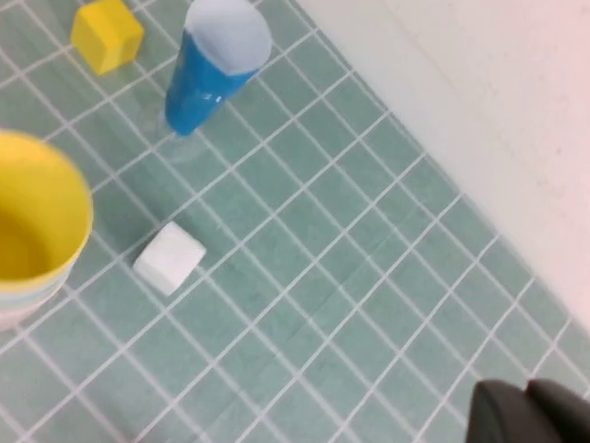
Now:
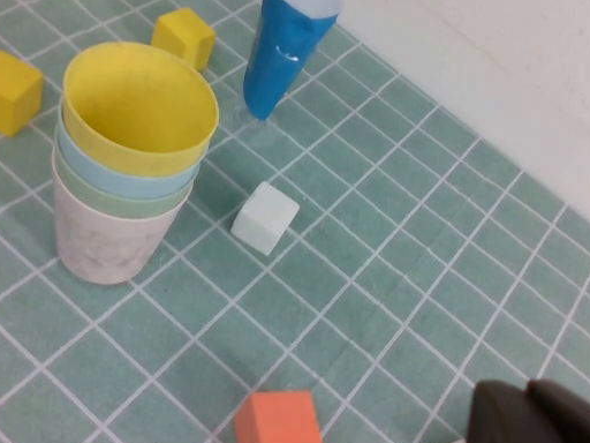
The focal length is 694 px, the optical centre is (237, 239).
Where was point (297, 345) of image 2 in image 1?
[184, 396]
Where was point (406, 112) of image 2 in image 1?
[350, 120]
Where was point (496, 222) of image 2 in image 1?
[418, 255]
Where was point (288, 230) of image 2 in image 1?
[196, 267]
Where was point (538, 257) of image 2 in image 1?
[453, 296]
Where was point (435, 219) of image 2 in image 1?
[354, 252]
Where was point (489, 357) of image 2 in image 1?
[377, 408]
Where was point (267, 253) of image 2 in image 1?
[169, 293]
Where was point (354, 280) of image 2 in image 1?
[255, 325]
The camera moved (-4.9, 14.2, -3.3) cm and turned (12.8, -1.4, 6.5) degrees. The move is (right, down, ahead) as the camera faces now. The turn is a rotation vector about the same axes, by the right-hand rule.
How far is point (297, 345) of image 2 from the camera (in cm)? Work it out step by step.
Same point in image 1: (184, 396)
Lens distortion: small
Without the rotation = (184, 396) rotated by (-12.8, 1.4, -6.5) degrees = (226, 575)
Disparity in y = 575 - 345 = 230 px
Pixels from centre = 575 - 239 = 336 px
Depth = (focal length × move down - pixels from centre × move ahead) / disparity = (694 × 14.2 - 336 × (-3.3)) / 230 = (9854.8 - (-1108.8)) / 230 = 10963.6 / 230 = 47.7 cm
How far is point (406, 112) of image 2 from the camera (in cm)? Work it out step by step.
Same point in image 1: (350, 120)
Lens distortion: small
Without the rotation = (350, 120) rotated by (-12.8, 1.4, -6.5) degrees = (360, 263)
Disparity in y = 263 - 112 = 151 px
Pixels from centre = 263 - 239 = 24 px
Depth = (focal length × move down - pixels from centre × move ahead) / disparity = (694 × 14.2 - 24 × (-3.3)) / 151 = (9854.8 - (-79.2)) / 151 = 9934 / 151 = 65.8 cm
